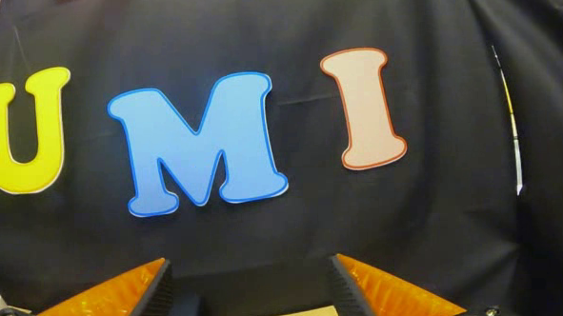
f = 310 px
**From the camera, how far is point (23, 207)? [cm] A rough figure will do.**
51 cm.

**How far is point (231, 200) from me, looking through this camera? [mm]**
600 mm.

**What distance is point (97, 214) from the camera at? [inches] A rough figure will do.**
22 in.

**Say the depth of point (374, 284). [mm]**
123 mm.

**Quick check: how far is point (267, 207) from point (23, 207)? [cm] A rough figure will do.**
57 cm.

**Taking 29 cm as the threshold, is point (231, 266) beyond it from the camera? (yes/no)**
Yes.

